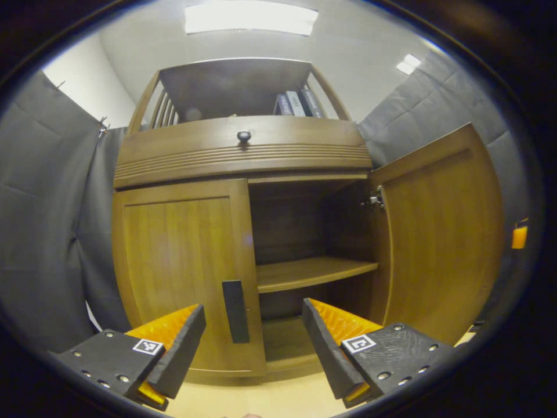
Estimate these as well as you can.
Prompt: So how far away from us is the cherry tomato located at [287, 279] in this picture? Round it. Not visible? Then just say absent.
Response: absent

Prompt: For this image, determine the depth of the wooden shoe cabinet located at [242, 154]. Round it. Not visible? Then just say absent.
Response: ~13 inches

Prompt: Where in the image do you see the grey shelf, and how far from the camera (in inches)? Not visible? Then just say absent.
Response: absent

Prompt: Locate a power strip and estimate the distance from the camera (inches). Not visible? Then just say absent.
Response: absent

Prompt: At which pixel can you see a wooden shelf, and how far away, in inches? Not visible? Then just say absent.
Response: [312, 271], 15 inches

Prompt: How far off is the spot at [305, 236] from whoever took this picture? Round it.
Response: ~26 inches

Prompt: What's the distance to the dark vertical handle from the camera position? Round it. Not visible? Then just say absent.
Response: ~10 inches

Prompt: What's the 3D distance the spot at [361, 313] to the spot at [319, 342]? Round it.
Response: ~17 inches

